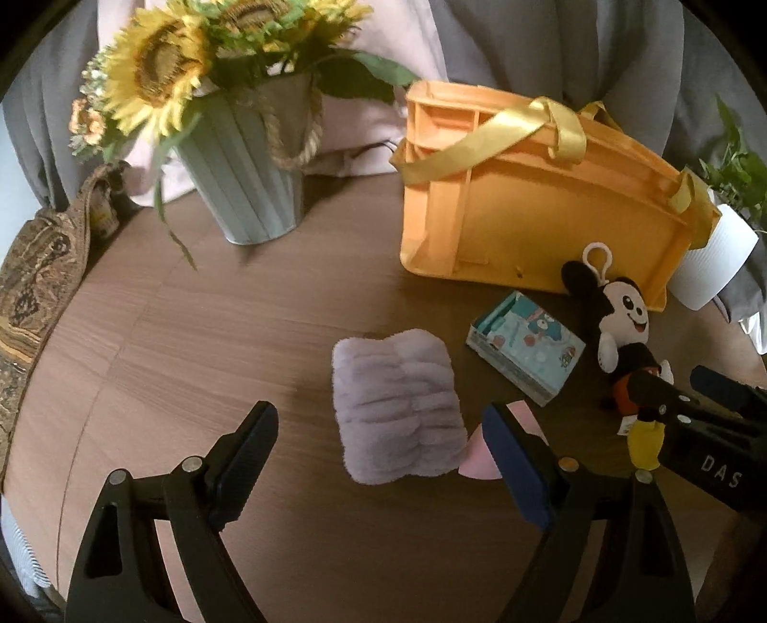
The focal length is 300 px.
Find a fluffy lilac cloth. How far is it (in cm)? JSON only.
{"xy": [397, 407], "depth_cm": 11.6}
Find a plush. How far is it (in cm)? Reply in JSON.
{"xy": [623, 325], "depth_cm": 15.4}
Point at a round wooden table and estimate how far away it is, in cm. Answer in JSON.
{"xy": [191, 345], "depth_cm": 20.3}
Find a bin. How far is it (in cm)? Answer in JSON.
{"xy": [537, 207], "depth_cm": 17.5}
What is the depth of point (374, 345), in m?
0.14
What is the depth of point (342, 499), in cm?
14.0
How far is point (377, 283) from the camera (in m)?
0.24
